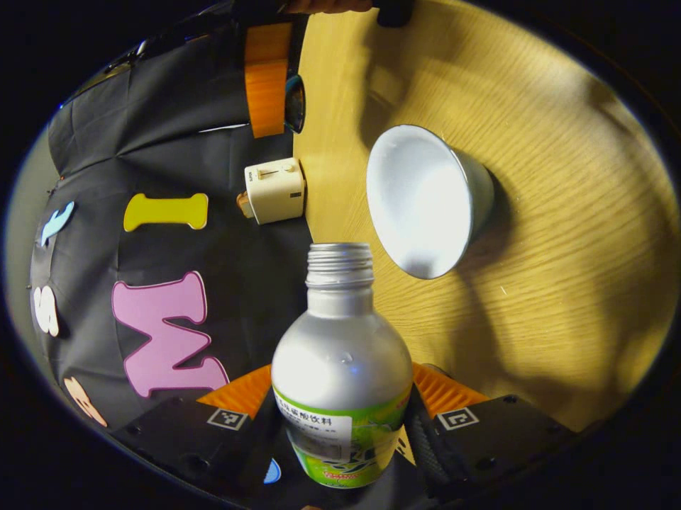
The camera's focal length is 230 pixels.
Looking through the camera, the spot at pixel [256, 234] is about 23 in away.
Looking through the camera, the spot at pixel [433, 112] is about 4 in away.
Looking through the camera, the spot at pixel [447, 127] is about 4 in away.
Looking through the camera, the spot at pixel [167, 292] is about 17 in away.
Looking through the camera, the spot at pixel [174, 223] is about 19 in away.
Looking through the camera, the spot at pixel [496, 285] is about 4 in away.
